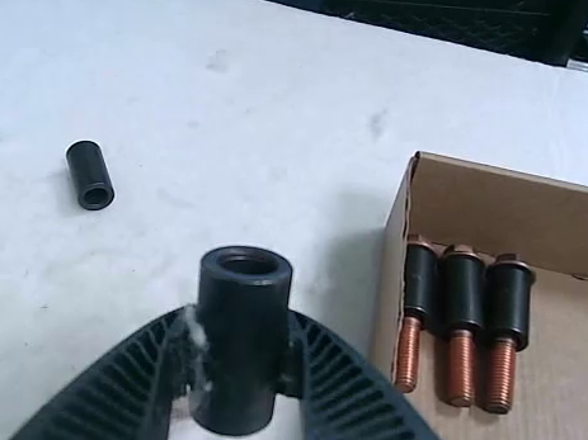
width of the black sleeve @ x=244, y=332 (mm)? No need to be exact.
22 mm, roughly.
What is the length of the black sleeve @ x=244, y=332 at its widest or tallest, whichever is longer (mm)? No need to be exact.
My estimate is 43 mm.
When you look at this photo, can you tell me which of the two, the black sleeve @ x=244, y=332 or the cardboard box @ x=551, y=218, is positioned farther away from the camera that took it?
The cardboard box is the farther one.
